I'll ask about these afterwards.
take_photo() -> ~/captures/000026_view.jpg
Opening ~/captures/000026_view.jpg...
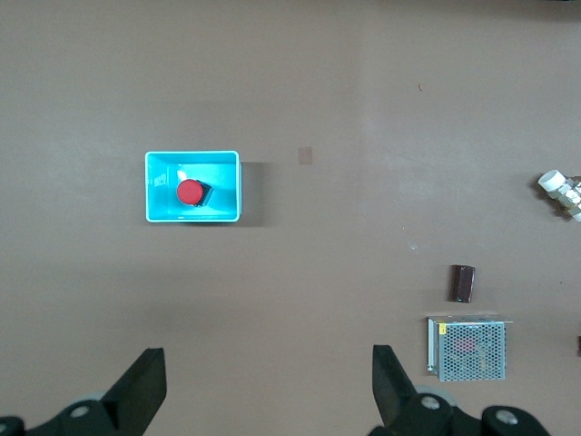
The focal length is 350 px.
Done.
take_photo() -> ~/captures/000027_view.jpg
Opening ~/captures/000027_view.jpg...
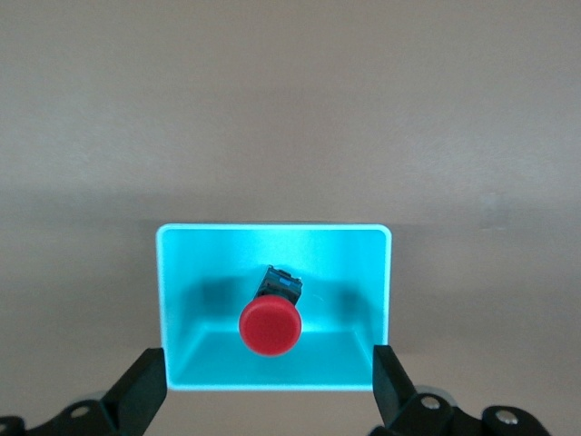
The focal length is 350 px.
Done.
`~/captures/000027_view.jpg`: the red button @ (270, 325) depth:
21.2 centimetres
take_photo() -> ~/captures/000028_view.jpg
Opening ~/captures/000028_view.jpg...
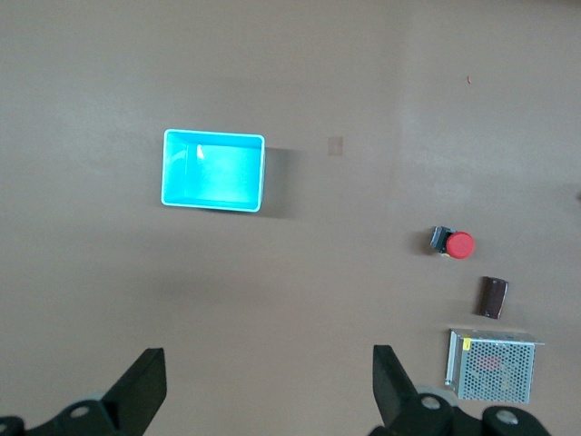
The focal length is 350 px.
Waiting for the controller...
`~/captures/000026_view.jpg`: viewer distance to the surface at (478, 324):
57.8 centimetres
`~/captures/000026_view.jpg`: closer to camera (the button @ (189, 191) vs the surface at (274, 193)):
the button @ (189, 191)
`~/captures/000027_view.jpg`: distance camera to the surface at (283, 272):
28.9 centimetres
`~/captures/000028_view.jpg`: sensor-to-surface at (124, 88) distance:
56.4 centimetres
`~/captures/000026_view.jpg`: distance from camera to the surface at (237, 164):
54.0 centimetres
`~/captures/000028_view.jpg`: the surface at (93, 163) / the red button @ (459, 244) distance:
58.1 centimetres
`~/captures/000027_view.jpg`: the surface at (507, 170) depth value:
28.3 centimetres
